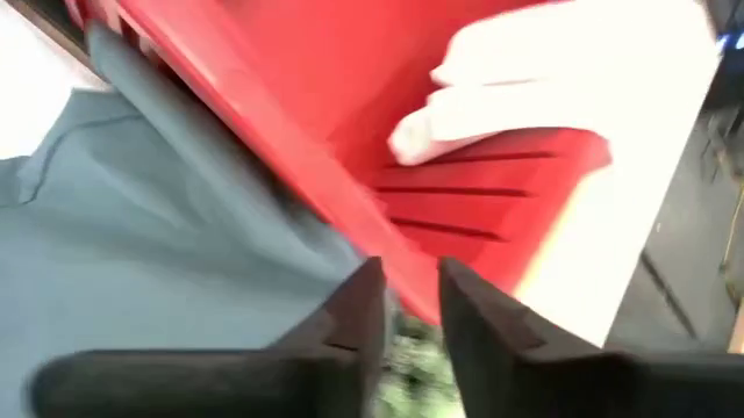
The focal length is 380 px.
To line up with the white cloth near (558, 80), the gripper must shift right.
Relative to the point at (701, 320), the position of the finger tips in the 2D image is higher.
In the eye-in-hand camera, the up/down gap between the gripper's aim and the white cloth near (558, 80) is 50 millimeters up.
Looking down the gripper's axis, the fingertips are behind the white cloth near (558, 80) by 163 millimeters.
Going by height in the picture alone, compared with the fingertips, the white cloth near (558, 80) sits higher.
